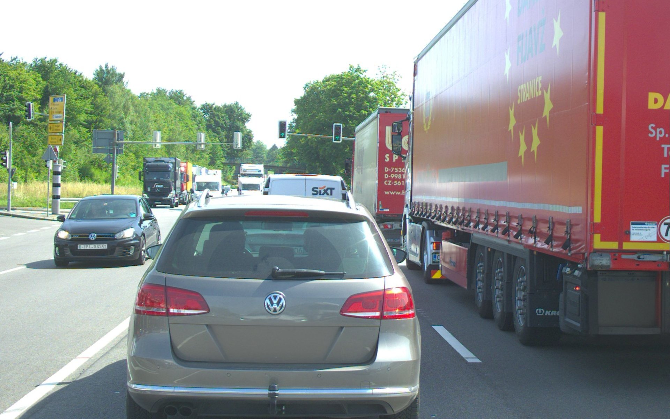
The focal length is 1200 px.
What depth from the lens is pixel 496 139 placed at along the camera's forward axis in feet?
44.6

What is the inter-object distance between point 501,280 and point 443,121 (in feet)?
18.8

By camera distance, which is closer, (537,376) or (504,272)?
(537,376)

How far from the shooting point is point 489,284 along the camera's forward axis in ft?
48.3

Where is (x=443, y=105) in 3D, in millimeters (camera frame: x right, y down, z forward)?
(1756, -1563, 18939)

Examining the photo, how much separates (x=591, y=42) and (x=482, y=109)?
5566mm

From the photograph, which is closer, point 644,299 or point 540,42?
point 644,299

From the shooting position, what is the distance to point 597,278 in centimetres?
897

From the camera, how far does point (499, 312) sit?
14.1 m

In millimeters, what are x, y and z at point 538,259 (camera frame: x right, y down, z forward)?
(1918, 498, 11121)

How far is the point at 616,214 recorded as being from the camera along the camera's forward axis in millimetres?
8860

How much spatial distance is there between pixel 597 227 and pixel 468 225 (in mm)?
6976

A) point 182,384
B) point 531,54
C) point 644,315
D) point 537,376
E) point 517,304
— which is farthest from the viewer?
point 517,304

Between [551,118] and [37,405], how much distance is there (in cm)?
504

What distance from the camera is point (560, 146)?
1012cm

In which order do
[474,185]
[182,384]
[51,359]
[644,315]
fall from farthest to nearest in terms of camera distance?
[474,185] > [51,359] > [644,315] > [182,384]

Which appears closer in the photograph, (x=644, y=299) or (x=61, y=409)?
(x=61, y=409)

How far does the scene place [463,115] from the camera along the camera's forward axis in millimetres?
16492

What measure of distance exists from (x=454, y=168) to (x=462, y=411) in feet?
31.4

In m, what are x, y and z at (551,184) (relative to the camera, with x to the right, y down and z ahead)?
(1.91, -0.18, 10.42)

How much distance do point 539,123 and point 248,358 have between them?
5.53m

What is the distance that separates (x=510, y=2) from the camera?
13.0m

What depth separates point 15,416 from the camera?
26.0 ft
